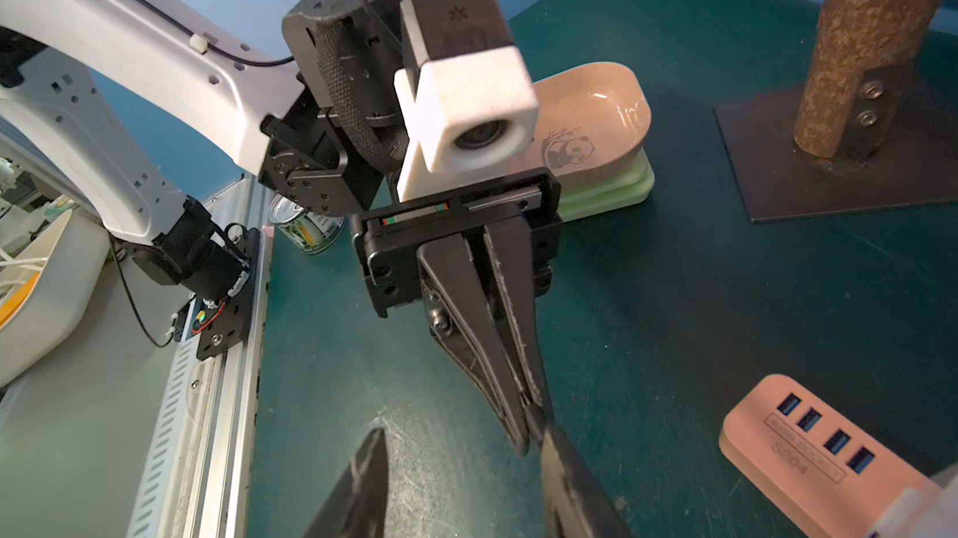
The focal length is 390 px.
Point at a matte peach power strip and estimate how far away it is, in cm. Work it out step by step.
Location: (830, 476)
Edge pixels: (798, 526), (878, 442)
Apparent span = sqrt((878 - 798)^2 + (526 - 442)^2) = 116 px
Real span ≈ 5.5 cm
Distance = focal length * real span / apparent span = 390 * 5.5 / 116 = 18.5 cm
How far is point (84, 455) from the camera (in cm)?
47.6
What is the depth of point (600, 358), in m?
0.296
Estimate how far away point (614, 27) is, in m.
0.569
